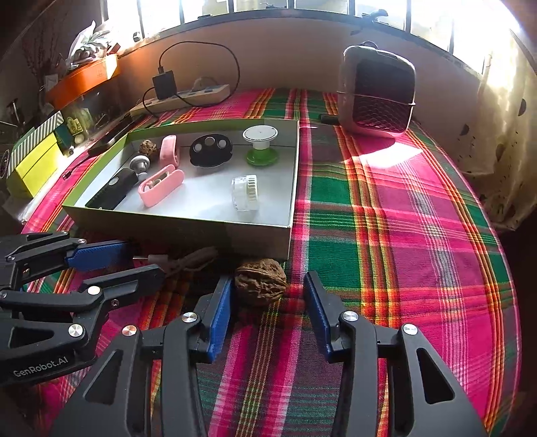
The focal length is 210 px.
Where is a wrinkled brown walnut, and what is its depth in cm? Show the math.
Location: (260, 281)
Edges: (235, 286), (286, 279)
Size in the image = sqrt((286 - 235)**2 + (286 - 279)**2) = 51 px
Actual size ~ 2.9 cm
Depth = focal length * actual size / size in the image = 210 * 2.9 / 51 = 11.9 cm
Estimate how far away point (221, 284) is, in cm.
10.3
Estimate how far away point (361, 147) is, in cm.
23.3
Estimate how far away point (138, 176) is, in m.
0.19
